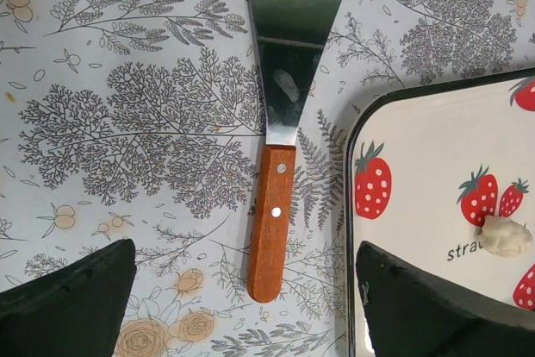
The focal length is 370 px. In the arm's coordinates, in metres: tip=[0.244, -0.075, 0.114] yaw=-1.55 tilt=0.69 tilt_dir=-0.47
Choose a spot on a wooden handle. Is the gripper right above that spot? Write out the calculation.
Wooden handle: pixel (279, 155)
Spot straight below the gripper: (185, 187)
Offset right in the image: about 0.060 m
Offset up in the image: about 0.020 m
Image right, in the arm's axes = (cos(yaw), sin(yaw)) = (cos(-1.55), sin(-1.55)) = (0.021, -1.000)
Image up, in the arm's axes = (-sin(yaw), cos(yaw)) = (1.000, 0.021)
Move = offset right * image right + offset up * image up = 0.060 * (0.021, -1.000) + 0.020 * (1.000, 0.021) = (0.021, -0.060) m
Target = tip + move = (0.244, -0.075) + (0.021, -0.060) = (0.265, -0.135) m
Length of the move = sqrt(0.021^2 + (-0.060)^2) = 0.064 m
Lined up (within 0.02 m)? 0.064 >= 0.02, so no
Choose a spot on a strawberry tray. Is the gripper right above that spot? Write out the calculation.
Strawberry tray: pixel (469, 149)
Spot straight below the gripper: (185, 187)
Offset right in the image: about 0.250 m
Offset up in the image: about 0.014 m
Image right, in the arm's axes = (cos(yaw), sin(yaw)) = (cos(-1.55), sin(-1.55)) = (0.021, -1.000)
Image up, in the arm's axes = (-sin(yaw), cos(yaw)) = (1.000, 0.021)
Move = offset right * image right + offset up * image up = 0.250 * (0.021, -1.000) + 0.014 * (1.000, 0.021) = (0.019, -0.250) m
Target = tip + move = (0.244, -0.075) + (0.019, -0.250) = (0.263, -0.325) m
Length of the move = sqrt(0.019^2 + (-0.250)^2) = 0.251 m
Lined up (within 0.02 m)? 0.251 >= 0.02, so no
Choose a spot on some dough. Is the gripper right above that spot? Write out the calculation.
Dough: pixel (505, 239)
Spot straight below the gripper: (185, 187)
Offset right in the image: about 0.287 m
Offset up in the image: about -0.067 m
Image right, in the arm's axes = (cos(yaw), sin(yaw)) = (cos(-1.55), sin(-1.55)) = (0.021, -1.000)
Image up, in the arm's axes = (-sin(yaw), cos(yaw)) = (1.000, 0.021)
Move = offset right * image right + offset up * image up = 0.287 * (0.021, -1.000) + (-0.067) * (1.000, 0.021) = (-0.061, -0.288) m
Target = tip + move = (0.244, -0.075) + (-0.061, -0.288) = (0.183, -0.363) m
Length of the move = sqrt((-0.061)^2 + (-0.288)^2) = 0.294 m
Lined up (within 0.02 m)? 0.294 >= 0.02, so no
